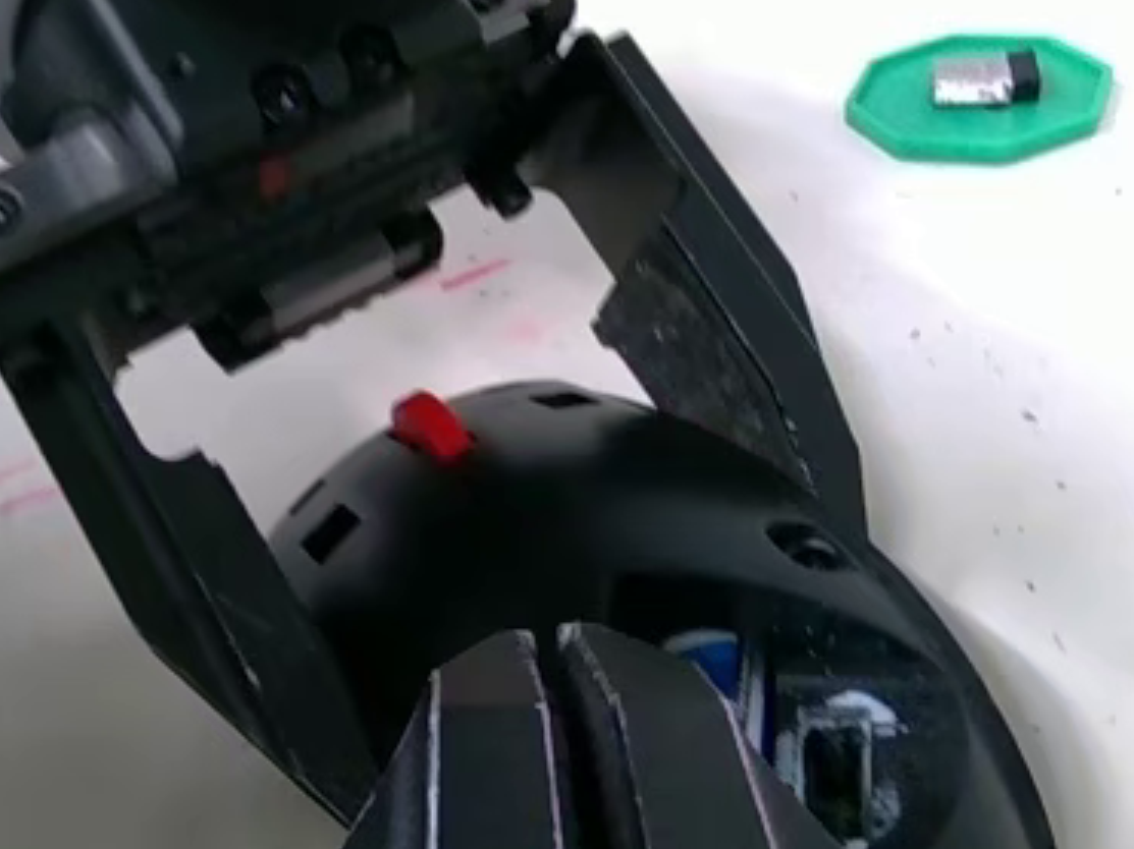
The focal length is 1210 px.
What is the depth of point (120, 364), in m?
0.147
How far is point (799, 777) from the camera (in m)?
0.117
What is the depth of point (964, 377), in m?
0.174
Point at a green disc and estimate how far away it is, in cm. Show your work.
Location: (891, 105)
Opposite edges: (851, 99), (1108, 99)
Apparent span = 1108 - 851 = 257 px
Physical span ~ 4.5 cm
Depth = focal length * physical span / apparent span = 1210 * 4.5 / 257 = 21.2 cm
